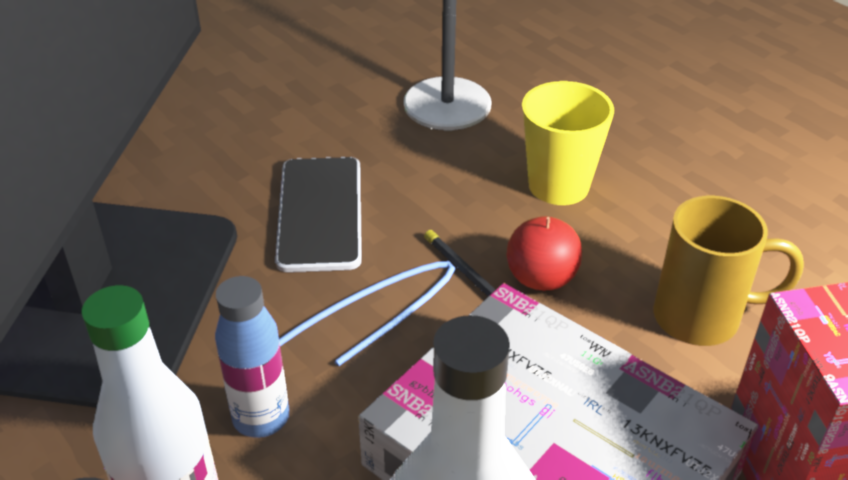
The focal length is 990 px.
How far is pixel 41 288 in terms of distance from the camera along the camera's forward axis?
2.690 feet

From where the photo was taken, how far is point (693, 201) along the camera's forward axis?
767 millimetres

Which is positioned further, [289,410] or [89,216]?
[89,216]

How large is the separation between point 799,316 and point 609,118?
0.996 ft

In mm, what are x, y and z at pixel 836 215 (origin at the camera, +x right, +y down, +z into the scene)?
(378, -22, 904)

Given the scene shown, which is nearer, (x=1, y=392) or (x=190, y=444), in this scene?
(x=190, y=444)

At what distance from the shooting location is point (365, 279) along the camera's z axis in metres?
0.84

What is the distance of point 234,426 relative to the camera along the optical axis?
0.73 meters

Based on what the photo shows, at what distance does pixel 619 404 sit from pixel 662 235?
256 mm

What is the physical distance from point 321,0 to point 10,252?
0.64 m

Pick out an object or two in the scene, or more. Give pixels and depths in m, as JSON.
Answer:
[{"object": "phone", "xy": [319, 215], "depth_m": 0.891}]

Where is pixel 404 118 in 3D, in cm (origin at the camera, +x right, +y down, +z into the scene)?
(-2.0, -12.5, 101.8)

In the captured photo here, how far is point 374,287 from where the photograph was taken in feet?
2.72

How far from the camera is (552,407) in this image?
0.67m

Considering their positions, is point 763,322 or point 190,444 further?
point 763,322

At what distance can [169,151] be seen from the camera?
0.98 m

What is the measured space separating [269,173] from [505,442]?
570 mm

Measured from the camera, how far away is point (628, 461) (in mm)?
636
